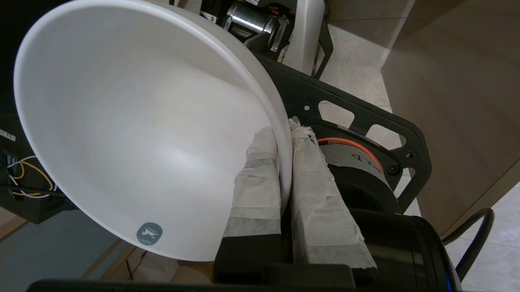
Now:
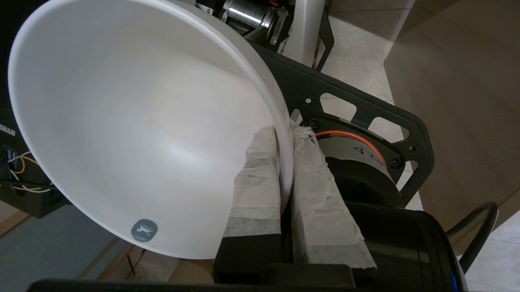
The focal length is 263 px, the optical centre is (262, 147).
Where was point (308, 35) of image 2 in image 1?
[308, 42]
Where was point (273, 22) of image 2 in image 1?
[274, 30]
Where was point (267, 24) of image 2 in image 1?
[269, 31]
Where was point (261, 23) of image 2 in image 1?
[263, 30]
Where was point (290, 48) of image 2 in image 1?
[290, 55]
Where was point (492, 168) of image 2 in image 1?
[484, 167]
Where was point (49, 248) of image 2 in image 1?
[48, 253]
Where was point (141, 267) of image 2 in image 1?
[139, 273]
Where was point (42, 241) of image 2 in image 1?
[41, 246]
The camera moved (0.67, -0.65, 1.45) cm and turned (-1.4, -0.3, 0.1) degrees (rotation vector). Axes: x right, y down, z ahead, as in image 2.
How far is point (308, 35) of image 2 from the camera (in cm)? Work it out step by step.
Match in image 1: (308, 42)
Lens distortion: small
With the camera's turn undone = (308, 42) rotated by (1.4, 0.3, -0.1) degrees = (310, 34)
Parallax in x = 310 - 308 = 2 px, too small to triangulate
Depth by eye ~ 78.3 cm
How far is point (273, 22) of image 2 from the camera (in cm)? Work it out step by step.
Match in image 1: (274, 30)
Lens distortion: small
With the camera's turn undone = (274, 30) rotated by (1.4, 0.3, -0.1) degrees = (275, 22)
Parallax in x = 275 - 273 = 2 px, too small to triangulate
Depth by eye ~ 81.9 cm
